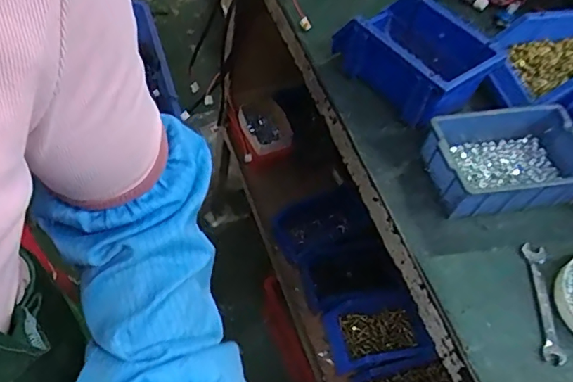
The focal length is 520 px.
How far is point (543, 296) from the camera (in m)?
0.494
